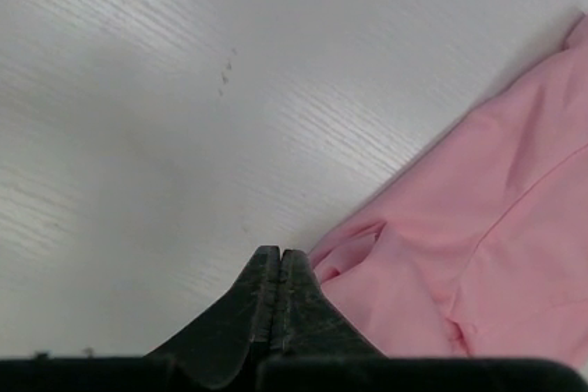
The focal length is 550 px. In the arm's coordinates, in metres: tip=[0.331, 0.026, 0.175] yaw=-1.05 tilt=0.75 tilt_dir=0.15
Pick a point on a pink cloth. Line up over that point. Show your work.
Pink cloth: pixel (539, 225)
Going straight down, the gripper lands at: (200, 170)
Gap right in the image ≈ 0.235 m
Gap up in the image ≈ -0.053 m
Image right, in the arm's axes = (cos(yaw), sin(yaw)) = (cos(-1.05), sin(-1.05)) = (0.498, -0.867)
Image up, in the arm's axes = (-sin(yaw), cos(yaw)) = (0.867, 0.498)
Move = gap right · image right + gap up · image up = 0.235 · (0.498, -0.867) + (-0.053) · (0.867, 0.498) = (0.071, -0.230) m
Goal = tip + move = (0.331, 0.026) + (0.071, -0.230) = (0.402, -0.204) m
Length of the move = √(0.071² + (-0.230)²) = 0.241 m
Already lined up (within 0.02 m)? 0.241 ≥ 0.02, so no
